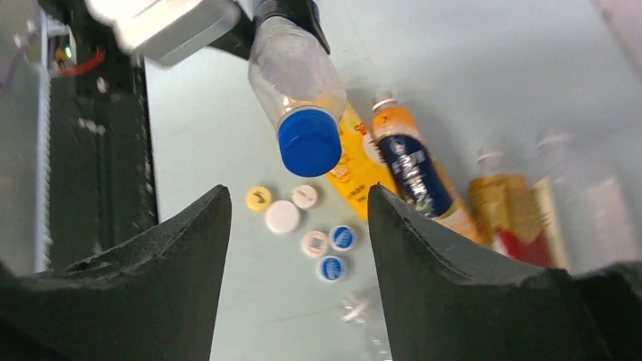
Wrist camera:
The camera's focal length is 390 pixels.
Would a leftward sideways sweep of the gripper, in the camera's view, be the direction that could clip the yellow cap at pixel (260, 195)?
yes
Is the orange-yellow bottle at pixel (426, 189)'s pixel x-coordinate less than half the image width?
no
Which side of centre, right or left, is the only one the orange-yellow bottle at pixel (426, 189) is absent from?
left
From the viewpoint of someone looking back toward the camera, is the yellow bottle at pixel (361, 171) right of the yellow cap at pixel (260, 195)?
no
